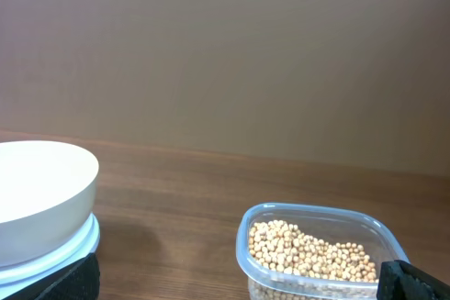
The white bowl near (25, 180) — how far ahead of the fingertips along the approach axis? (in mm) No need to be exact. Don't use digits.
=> two hundred forty-one millimetres
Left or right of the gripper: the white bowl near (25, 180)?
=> left
